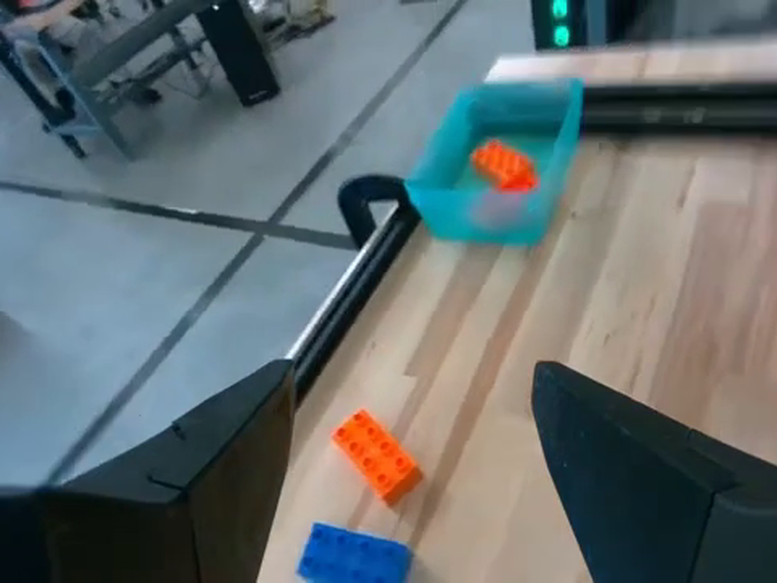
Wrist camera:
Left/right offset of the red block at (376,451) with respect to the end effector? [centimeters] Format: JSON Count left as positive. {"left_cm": 1.0}
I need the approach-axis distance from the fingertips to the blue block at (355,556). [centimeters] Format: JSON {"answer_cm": 14.5}
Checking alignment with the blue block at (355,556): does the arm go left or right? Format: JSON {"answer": "left"}
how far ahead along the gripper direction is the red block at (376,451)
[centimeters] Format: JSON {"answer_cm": 20.4}
